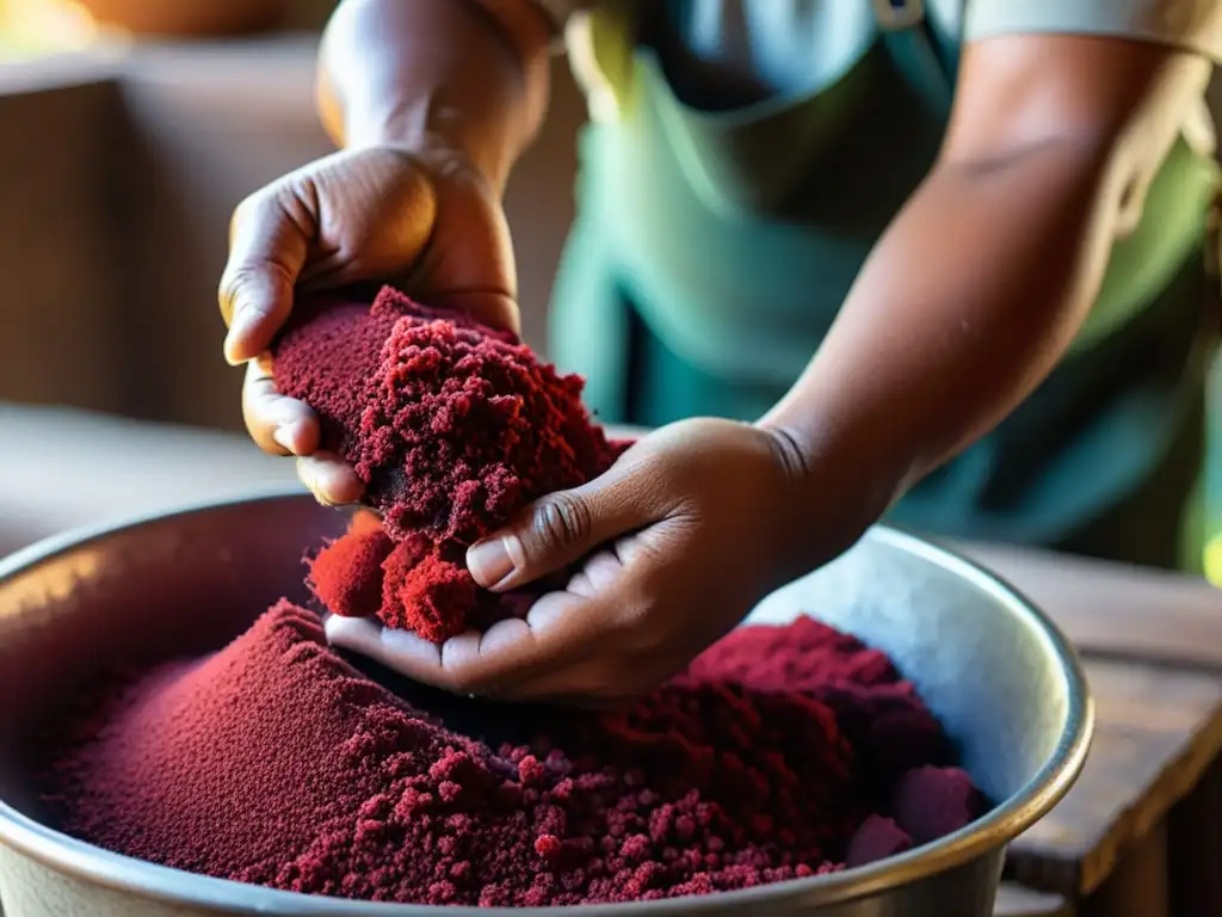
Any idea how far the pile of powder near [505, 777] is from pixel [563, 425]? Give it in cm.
13.8 cm
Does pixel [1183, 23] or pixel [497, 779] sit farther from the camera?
Pixel [1183, 23]
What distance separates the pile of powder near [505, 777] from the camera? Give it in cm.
80.8 cm
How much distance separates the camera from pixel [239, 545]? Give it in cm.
95.6 cm
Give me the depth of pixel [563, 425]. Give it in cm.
84.8 cm
